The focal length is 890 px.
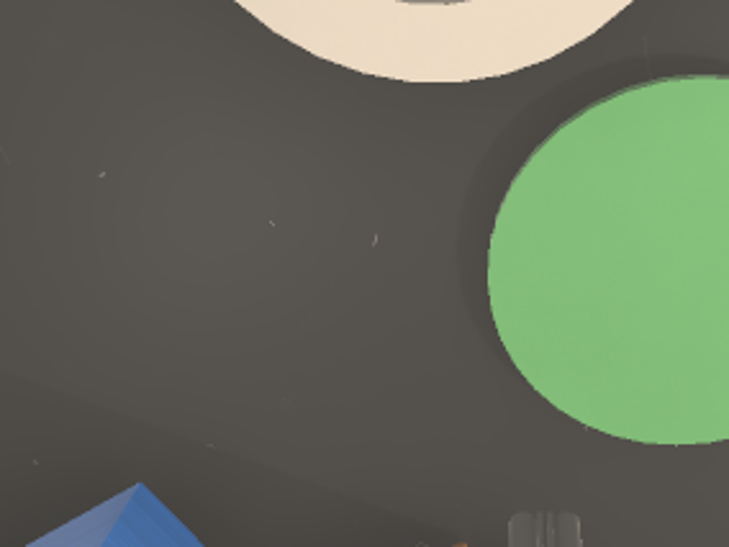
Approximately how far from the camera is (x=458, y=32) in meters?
0.17

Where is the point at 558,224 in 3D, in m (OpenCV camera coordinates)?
(0.045, -0.011, 0.202)

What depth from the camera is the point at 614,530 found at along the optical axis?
242 millimetres

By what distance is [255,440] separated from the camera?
0.25 metres

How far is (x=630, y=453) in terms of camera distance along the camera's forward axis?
23.1cm

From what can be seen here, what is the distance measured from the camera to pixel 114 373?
0.807ft

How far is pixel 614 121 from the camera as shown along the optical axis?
0.622ft

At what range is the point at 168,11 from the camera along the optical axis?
20.2cm

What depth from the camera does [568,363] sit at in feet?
0.71

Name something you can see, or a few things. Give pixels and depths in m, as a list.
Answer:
- coaster [691,260]: 0.200 m
